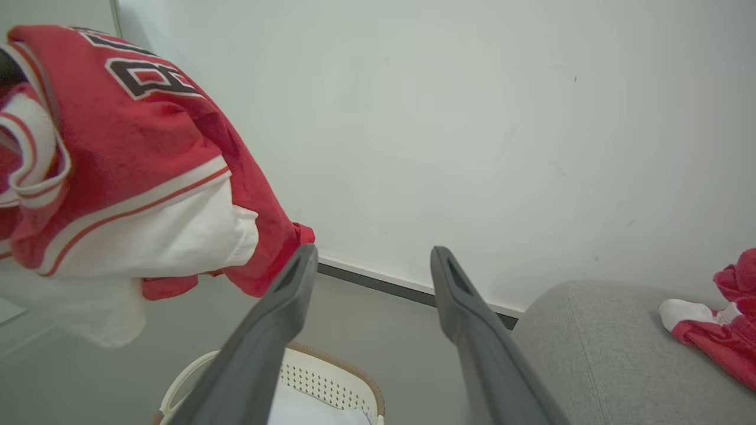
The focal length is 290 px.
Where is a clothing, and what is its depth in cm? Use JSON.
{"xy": [137, 198], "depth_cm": 17.4}
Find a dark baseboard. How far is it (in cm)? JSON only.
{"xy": [350, 276], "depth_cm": 88.5}
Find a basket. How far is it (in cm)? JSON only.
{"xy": [316, 373], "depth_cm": 51.1}
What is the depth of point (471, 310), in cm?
8.0
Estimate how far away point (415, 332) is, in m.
0.741
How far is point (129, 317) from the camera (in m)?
0.210
